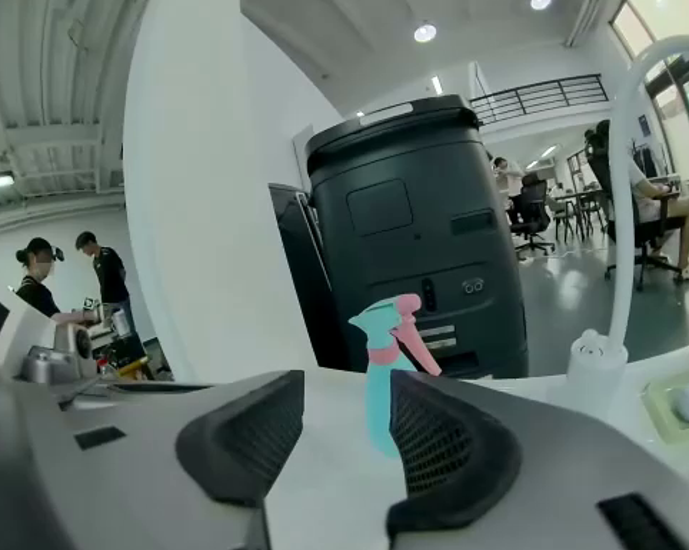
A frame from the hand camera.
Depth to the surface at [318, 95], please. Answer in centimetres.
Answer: Its depth is about 234 cm.
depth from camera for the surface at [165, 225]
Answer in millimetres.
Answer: Its depth is about 244 mm.
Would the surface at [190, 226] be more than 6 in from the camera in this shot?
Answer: yes
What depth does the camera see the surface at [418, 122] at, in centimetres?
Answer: Roughly 44 cm.
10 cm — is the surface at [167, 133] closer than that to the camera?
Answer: no
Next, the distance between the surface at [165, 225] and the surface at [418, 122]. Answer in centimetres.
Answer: Looks like 56 cm.
